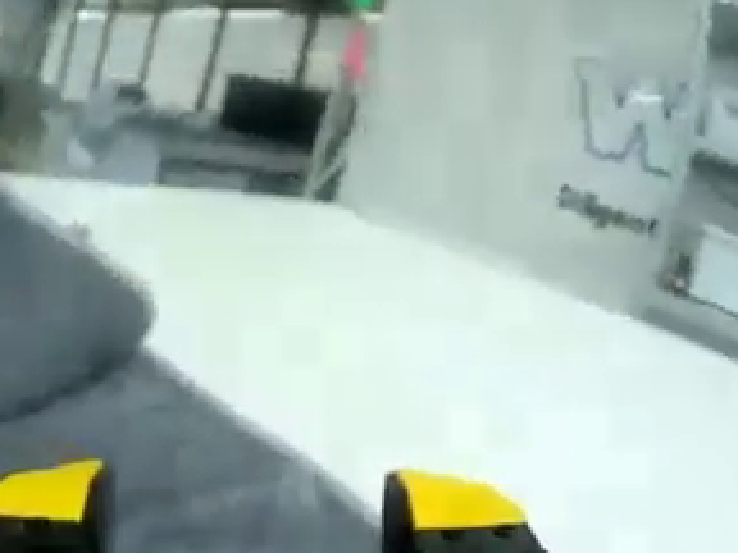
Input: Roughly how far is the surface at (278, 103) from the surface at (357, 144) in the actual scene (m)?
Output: Around 0.923 metres
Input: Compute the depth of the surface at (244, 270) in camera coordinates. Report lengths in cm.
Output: Around 49.1 centimetres
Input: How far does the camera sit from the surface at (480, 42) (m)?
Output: Around 2.551 metres
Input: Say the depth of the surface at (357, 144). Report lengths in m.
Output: Around 2.865 metres
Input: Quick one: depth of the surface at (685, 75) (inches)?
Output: Around 83.1 inches
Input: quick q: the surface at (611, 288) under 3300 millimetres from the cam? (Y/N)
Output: Y
